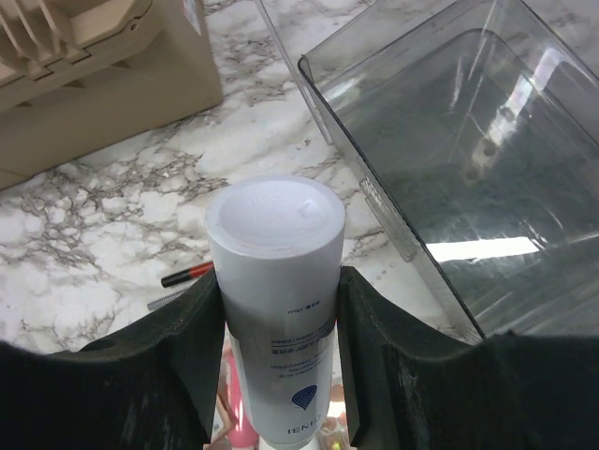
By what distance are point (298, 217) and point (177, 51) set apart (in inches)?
12.25

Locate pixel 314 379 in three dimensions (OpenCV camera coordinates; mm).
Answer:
(5, 59, 143)

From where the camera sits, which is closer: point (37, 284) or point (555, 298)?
point (555, 298)

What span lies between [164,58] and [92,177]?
0.232 metres

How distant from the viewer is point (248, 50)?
46.3cm

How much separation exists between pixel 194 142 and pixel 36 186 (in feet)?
0.834

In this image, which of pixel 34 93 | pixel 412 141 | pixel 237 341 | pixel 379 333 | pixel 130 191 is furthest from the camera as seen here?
pixel 130 191

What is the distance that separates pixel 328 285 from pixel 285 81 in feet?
1.247

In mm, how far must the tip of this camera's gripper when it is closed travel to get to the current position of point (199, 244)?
309

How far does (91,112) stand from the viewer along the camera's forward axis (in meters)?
0.398

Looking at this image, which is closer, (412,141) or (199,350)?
(199,350)

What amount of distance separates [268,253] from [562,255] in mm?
346

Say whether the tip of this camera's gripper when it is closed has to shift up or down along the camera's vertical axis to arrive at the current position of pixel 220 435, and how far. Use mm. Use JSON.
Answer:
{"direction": "down", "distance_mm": 182}

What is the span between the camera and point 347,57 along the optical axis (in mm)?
427

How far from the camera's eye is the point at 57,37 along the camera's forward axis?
0.282 metres

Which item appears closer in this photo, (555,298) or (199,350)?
(199,350)

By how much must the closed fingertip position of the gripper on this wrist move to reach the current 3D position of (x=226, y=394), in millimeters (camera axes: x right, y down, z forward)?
(-71, 148, 217)

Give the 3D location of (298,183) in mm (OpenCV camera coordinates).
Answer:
(-1, -15, 122)

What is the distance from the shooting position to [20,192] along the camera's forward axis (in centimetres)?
52.2

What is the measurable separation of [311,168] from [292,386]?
0.304m

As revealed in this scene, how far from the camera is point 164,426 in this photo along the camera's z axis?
7.1cm

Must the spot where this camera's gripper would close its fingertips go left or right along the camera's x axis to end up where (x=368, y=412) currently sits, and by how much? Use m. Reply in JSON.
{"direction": "right", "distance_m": 0.022}

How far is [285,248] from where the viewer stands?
103 mm

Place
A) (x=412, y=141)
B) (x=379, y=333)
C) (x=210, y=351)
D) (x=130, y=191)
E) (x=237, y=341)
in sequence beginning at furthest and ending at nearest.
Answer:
(x=130, y=191) > (x=412, y=141) > (x=237, y=341) > (x=210, y=351) > (x=379, y=333)

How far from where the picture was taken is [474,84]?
384mm

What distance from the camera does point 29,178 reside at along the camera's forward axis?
0.517 metres

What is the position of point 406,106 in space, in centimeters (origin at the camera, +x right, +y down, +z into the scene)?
(11.4, -13.2, 39.9)
